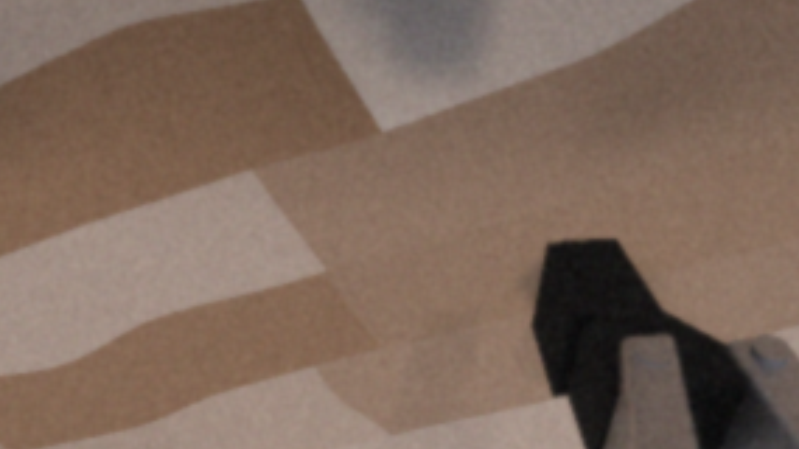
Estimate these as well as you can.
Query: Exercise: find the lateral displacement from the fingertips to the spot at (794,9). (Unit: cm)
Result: 9.0 to the right
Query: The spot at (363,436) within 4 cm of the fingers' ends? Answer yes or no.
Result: no
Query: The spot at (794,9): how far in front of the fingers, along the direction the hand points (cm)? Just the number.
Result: 2.6
